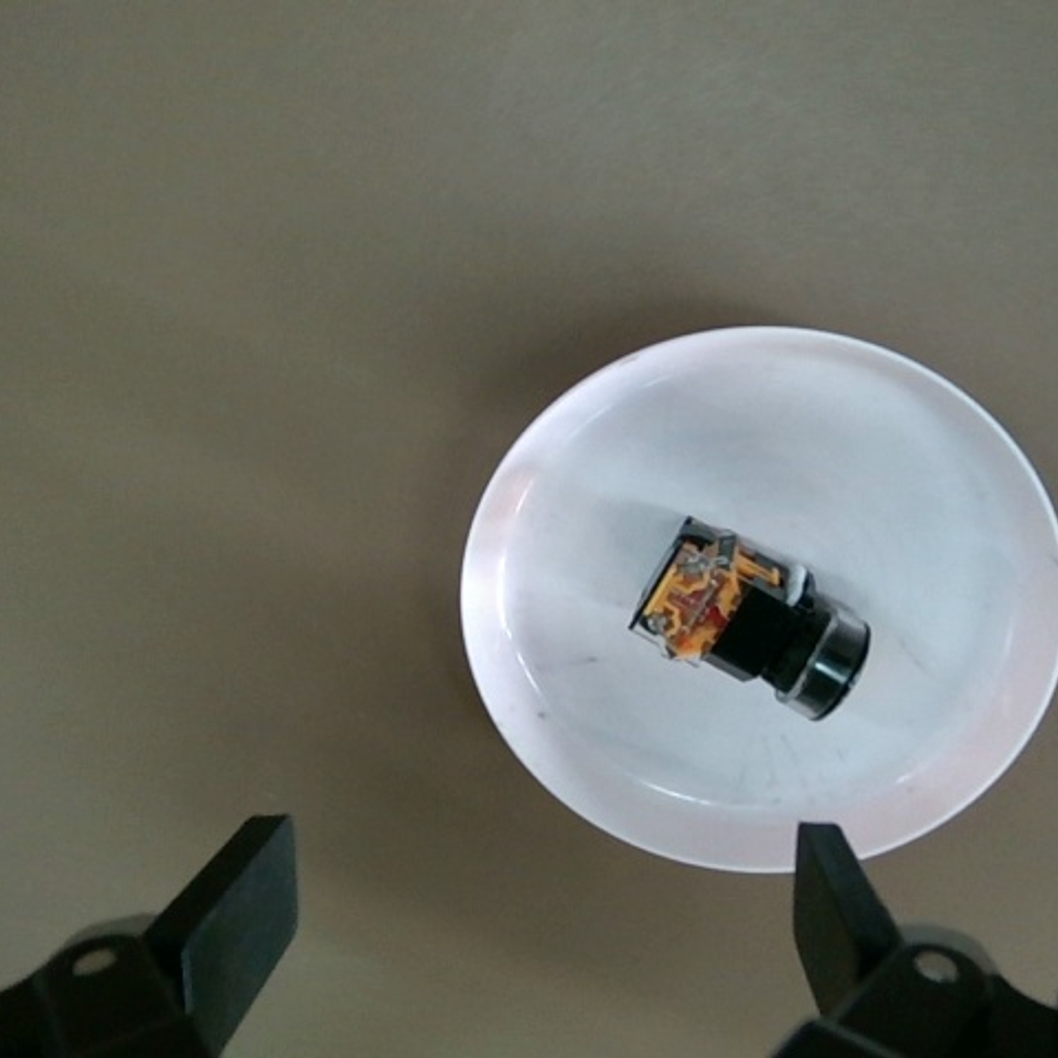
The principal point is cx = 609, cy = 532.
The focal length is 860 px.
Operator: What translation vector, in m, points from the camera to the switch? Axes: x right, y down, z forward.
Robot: 0.041, 0.026, 0.251
